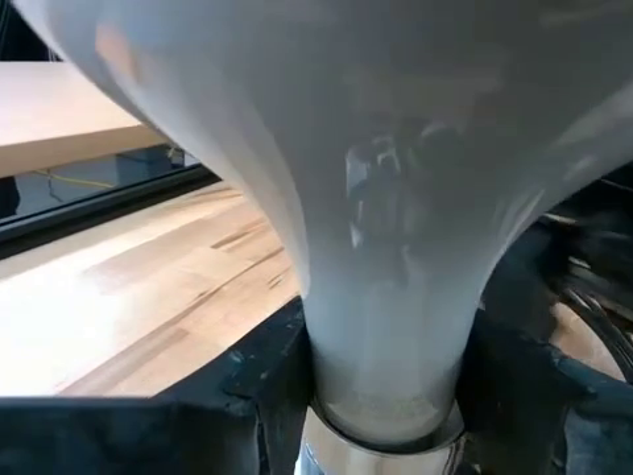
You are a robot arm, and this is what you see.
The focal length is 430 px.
In camera coordinates, the spot at pixel [322, 370] has a depth of 0.085 meters.
As far as I can tell, the spot at pixel [145, 294] is 0.250 meters from the camera.
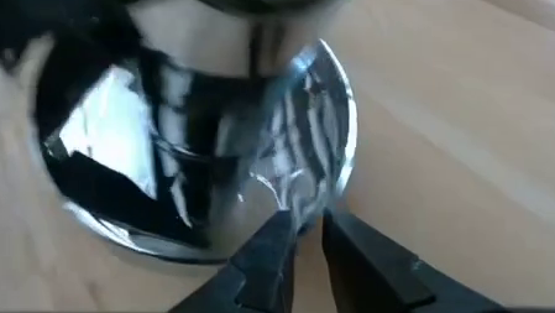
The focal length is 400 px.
In camera coordinates, the spot at pixel [357, 267] has a depth of 0.079 meters.
As far as I can tell, the spot at pixel [532, 306] is 0.101 meters from the camera.
